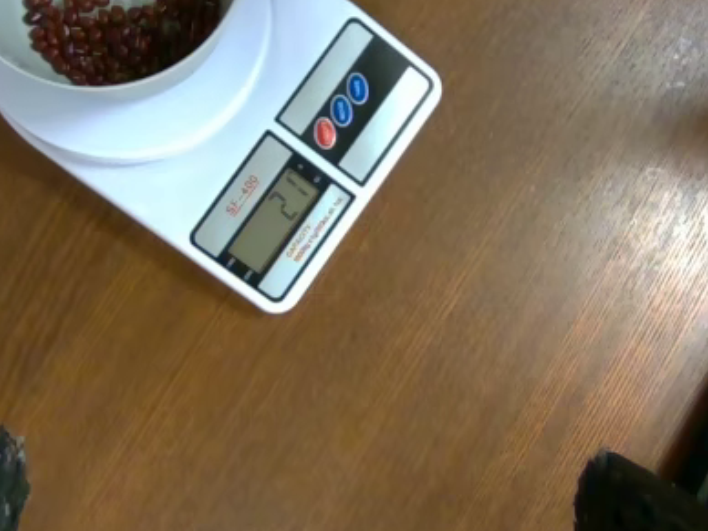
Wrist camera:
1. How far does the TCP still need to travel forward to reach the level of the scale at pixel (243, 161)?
about 0.217 m
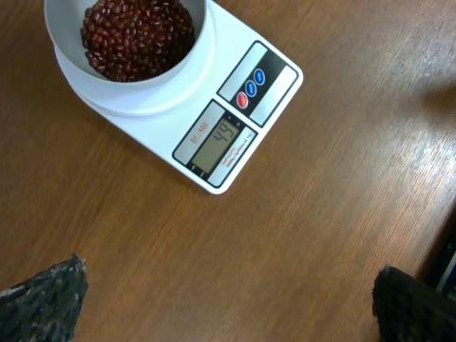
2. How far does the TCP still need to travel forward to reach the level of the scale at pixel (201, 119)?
about 0.216 m
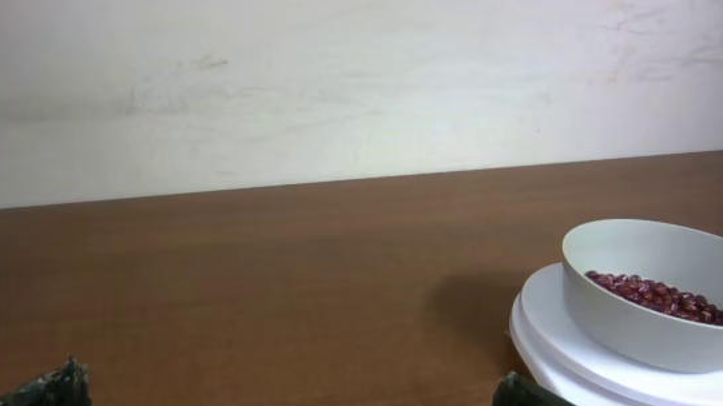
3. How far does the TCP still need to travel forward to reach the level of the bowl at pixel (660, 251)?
about 0.211 m
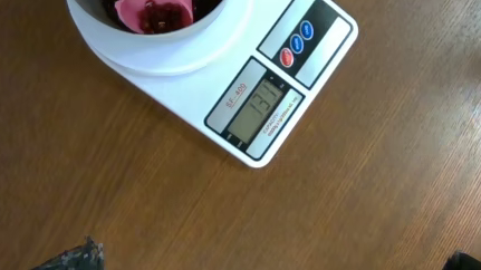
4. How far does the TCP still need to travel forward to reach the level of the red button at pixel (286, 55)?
about 0.231 m
